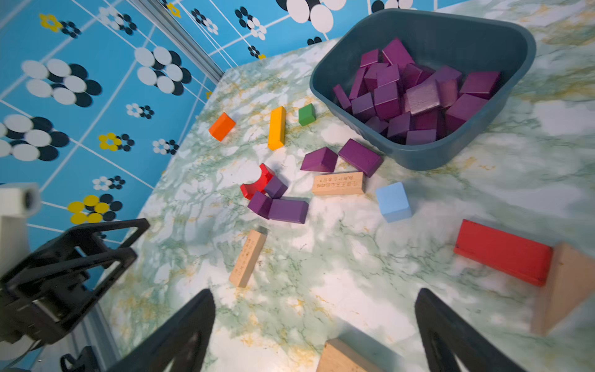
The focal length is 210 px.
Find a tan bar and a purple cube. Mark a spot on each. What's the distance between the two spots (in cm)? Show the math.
Tan bar: pixel (253, 245), depth ≈ 30.7 cm
Purple cube: pixel (358, 155), depth ≈ 28.6 cm
Offset in the image plane ≈ 19.4 cm
Depth offset = 30.7 - 28.6 = 2.1 cm
Total distance = √(offset in the image plane² + depth offset²) = √(19.4² + 2.1²) = 19.5 cm
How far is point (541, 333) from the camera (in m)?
0.146
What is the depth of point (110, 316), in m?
0.429
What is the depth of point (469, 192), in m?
0.220
